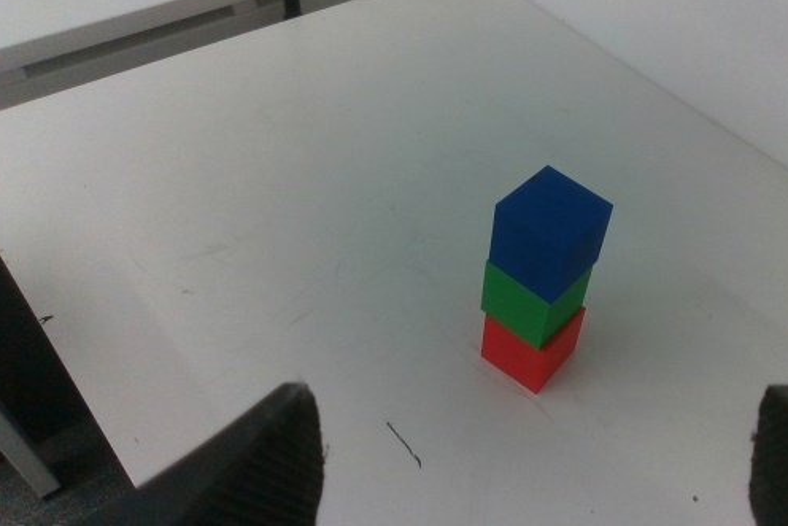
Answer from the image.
Q1. Measuring in pixels up from the bottom edge of the photo, is the green cube @ <533, 318> at a greater height than the blue cube @ <552, 216>?
A1. No

Q2. Would you need to add to the blue cube @ <552, 216>'s x-coordinate to reach the centre's x?
A2. No

Q3. Placing a thin print of this photo face down on a lightbox and looking down through the paper, which side would the green cube @ <533, 318> appear on: left or right?
A3. Left

